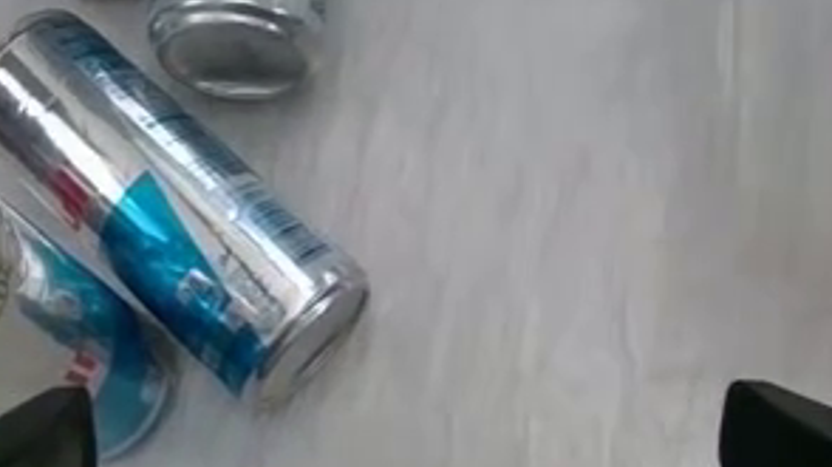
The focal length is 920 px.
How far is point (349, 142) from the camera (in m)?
0.32
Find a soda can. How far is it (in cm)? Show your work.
Position in the image: (241, 278)
Opposite edges: (106, 258), (216, 140)
Apparent span = sqrt((216 - 106)^2 + (258 - 140)^2) = 161 px
Actual span ≈ 4.7 cm
Distance = focal length * actual span / apparent span = 920 * 4.7 / 161 = 26.9 cm
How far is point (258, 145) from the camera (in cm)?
32.0
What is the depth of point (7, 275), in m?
0.18
